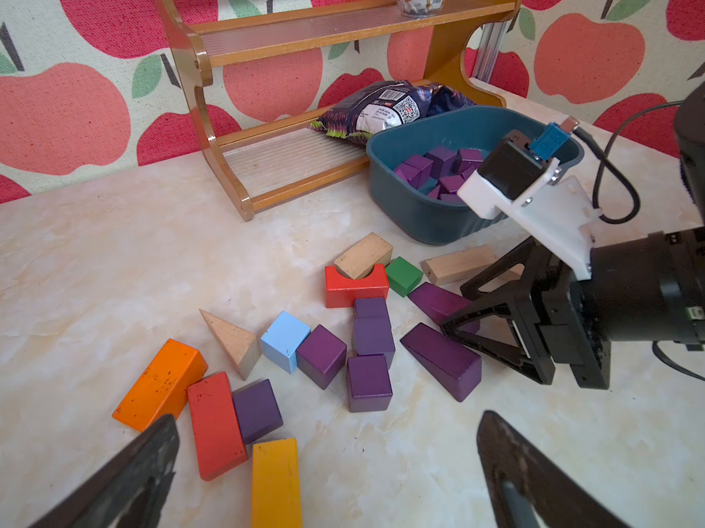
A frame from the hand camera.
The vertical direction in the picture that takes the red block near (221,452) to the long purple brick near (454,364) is up.
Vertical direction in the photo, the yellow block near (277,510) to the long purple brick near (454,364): up.
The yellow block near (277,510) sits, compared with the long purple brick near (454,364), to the left in the photo.
